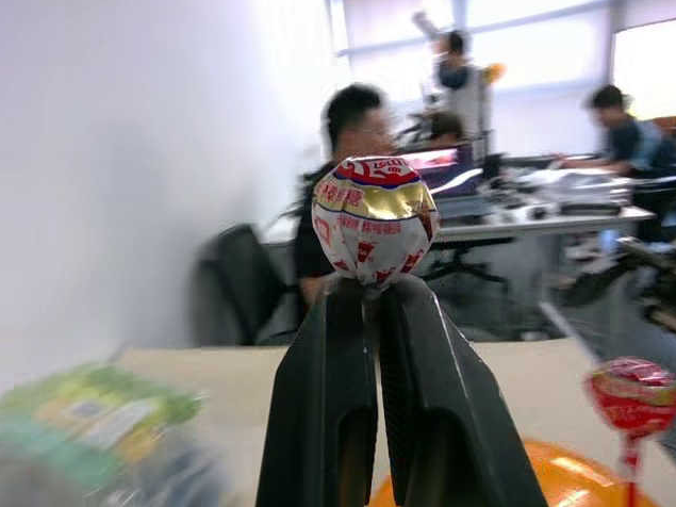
Q: distance between the point at 364,135 and the pinkish lollipop at 373,218? Report lengths in mm. Roughly is fine. Say it as you would aloud.
Answer: One thousand twenty millimetres
How do the point at 364,135 and the point at 434,348 compare, which is closer to the camera?
Answer: The point at 434,348
So is the pinkish lollipop at 373,218 further from the camera than 100 millimetres, would you say? (Y/N)
Answer: N
